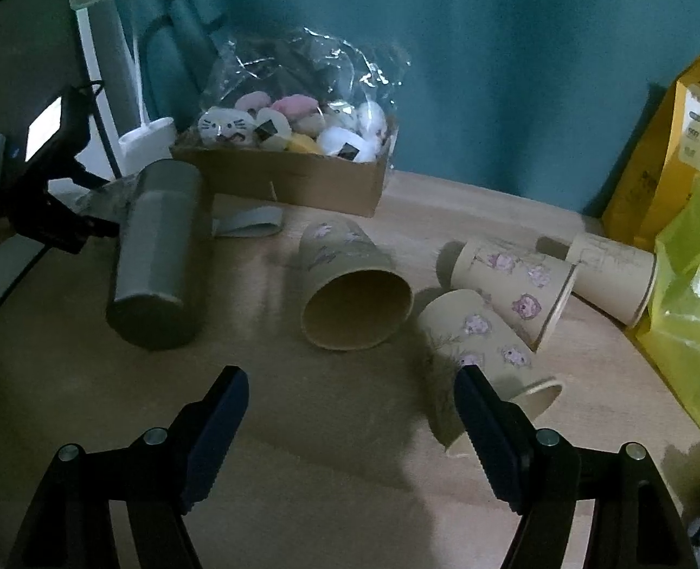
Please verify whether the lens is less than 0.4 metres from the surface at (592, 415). yes
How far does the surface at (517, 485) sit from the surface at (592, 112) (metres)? 0.357 metres
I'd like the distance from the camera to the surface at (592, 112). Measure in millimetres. 243 millimetres
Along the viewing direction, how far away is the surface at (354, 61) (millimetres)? 287 millimetres
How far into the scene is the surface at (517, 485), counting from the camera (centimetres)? 6.1 centimetres
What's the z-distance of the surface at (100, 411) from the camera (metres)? 0.185 metres
